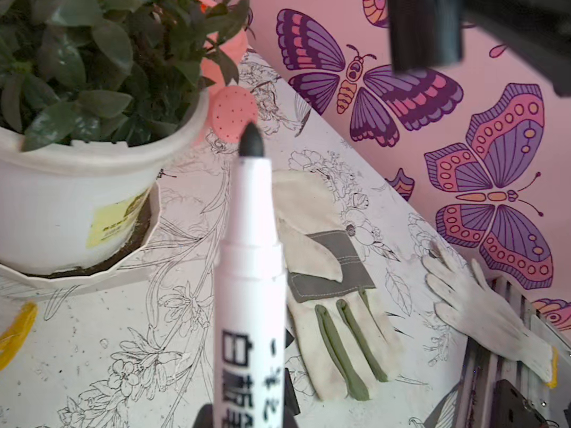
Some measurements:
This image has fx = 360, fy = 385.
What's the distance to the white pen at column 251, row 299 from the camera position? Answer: ~6.1 centimetres
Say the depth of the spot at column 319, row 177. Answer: ~50.7 centimetres
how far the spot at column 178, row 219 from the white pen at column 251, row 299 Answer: ~29.7 centimetres
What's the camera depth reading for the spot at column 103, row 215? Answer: ~20.9 centimetres
